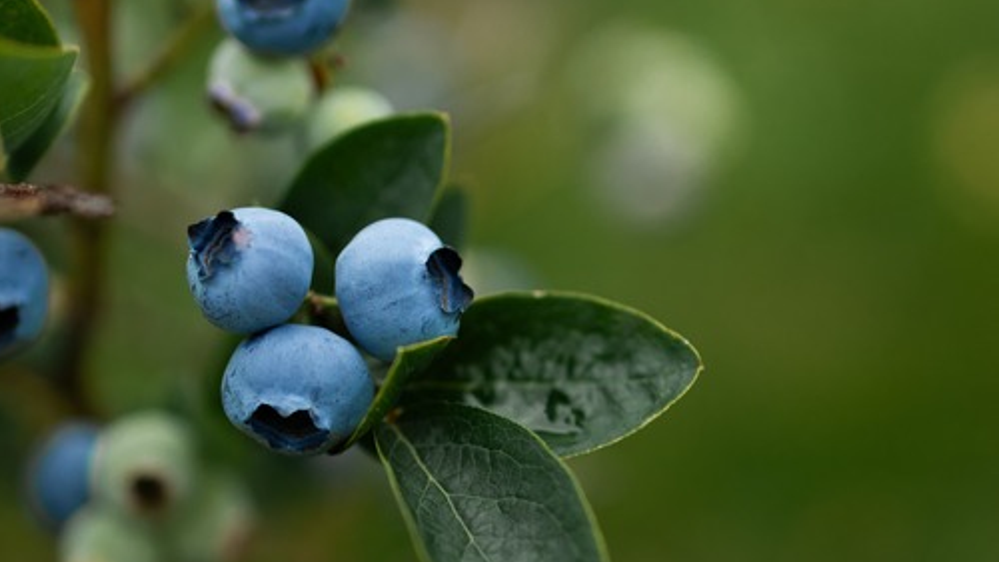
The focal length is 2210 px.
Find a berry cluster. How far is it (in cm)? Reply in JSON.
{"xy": [306, 357], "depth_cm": 21.2}
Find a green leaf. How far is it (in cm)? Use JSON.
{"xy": [562, 367], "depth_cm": 22.3}
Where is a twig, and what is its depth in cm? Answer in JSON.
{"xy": [12, 205], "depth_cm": 21.8}
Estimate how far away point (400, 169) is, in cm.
23.4
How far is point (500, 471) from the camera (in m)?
0.211
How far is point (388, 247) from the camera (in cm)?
21.4
